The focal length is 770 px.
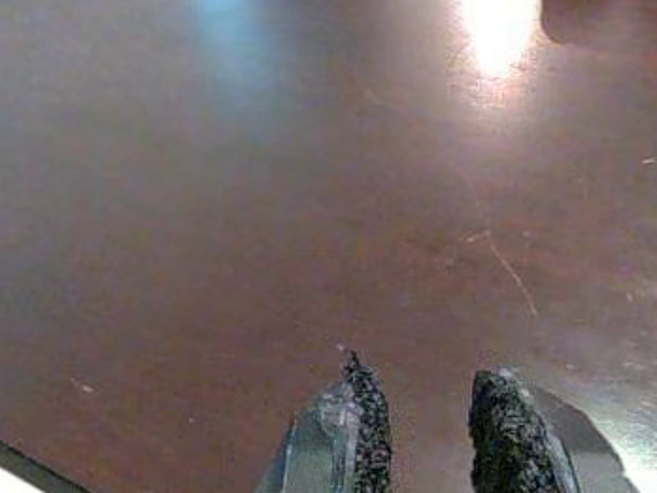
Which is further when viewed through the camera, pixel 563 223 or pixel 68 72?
pixel 68 72

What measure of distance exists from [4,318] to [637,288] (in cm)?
17.4

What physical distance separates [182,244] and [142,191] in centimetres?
3.9

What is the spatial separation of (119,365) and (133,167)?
10.3cm

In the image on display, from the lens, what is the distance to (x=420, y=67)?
0.319 meters

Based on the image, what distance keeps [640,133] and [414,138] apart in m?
0.076

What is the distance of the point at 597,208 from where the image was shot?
0.744 ft

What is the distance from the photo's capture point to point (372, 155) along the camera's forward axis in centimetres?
26.7

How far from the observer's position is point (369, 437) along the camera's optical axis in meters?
0.088

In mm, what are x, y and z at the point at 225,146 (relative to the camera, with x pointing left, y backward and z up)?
(38, -284, 36)

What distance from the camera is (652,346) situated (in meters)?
0.180

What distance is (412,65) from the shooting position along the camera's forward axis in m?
0.321

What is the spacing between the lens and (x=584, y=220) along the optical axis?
0.732 feet

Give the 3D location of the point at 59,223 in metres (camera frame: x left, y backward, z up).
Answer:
(0.089, -0.258, 0.007)

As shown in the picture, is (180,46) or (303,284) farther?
(180,46)

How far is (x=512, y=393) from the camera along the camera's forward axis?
0.098 meters

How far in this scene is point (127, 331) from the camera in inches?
8.24

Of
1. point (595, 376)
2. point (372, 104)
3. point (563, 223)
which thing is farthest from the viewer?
point (372, 104)

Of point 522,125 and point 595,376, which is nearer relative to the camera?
point 595,376

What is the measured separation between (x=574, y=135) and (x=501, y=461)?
194 millimetres

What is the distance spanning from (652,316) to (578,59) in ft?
0.498

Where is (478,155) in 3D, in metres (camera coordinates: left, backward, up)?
(-0.049, -0.258, 0.030)

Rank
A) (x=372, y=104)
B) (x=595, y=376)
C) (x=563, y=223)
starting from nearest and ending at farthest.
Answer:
(x=595, y=376) < (x=563, y=223) < (x=372, y=104)
